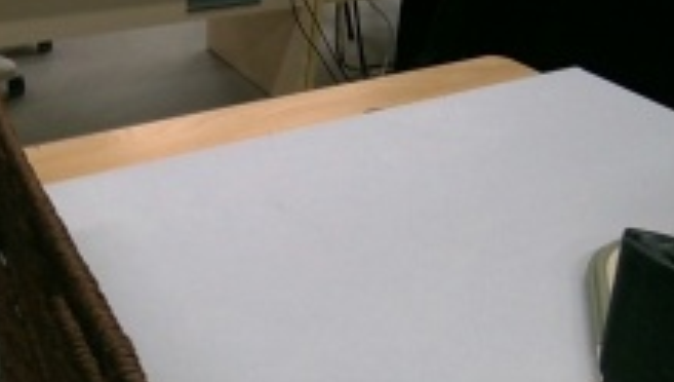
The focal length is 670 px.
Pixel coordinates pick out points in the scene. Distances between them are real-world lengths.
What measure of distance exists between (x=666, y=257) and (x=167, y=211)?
0.396 meters

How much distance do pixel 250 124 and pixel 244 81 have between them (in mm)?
1522

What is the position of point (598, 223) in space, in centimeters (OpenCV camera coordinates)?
(18.5, 2.4, 51.7)

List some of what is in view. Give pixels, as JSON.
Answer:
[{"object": "basket", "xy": [84, 358]}]

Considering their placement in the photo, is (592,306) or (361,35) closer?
(592,306)

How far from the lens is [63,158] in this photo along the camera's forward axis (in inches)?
20.45

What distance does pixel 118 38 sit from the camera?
228.2cm

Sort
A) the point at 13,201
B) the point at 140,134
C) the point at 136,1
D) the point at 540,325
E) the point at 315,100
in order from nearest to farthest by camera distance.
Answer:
the point at 13,201, the point at 540,325, the point at 140,134, the point at 315,100, the point at 136,1

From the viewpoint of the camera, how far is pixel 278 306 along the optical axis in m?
0.390

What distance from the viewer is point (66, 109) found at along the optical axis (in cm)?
179.4

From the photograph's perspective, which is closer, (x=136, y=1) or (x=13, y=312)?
(x=13, y=312)

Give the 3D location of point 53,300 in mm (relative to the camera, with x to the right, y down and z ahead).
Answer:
(-110, 43, 246)

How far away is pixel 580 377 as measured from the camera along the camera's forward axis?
38.0 centimetres

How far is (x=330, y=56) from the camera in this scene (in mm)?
1988

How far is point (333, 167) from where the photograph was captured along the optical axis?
53.3cm

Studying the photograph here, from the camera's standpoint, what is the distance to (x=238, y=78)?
2102mm

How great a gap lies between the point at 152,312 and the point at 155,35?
2.138 metres

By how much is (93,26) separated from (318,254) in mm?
1245
